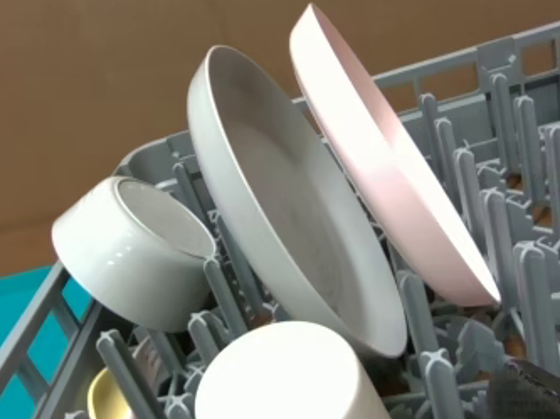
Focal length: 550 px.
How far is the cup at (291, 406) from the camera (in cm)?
17.2
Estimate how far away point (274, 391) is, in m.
0.17
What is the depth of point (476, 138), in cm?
47.1
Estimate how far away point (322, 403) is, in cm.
16.1
